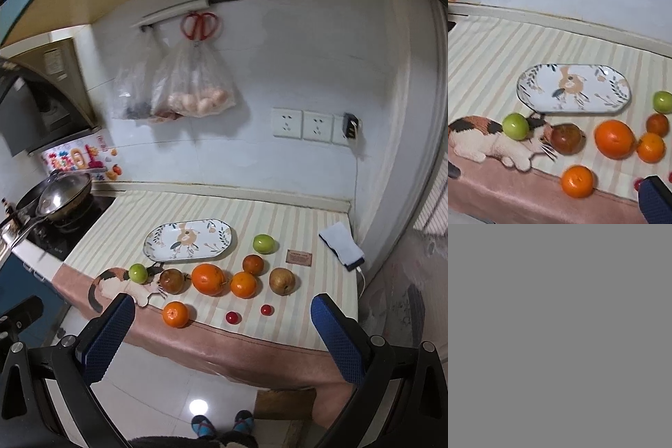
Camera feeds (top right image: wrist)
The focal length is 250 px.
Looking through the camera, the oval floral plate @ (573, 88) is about 63cm away.
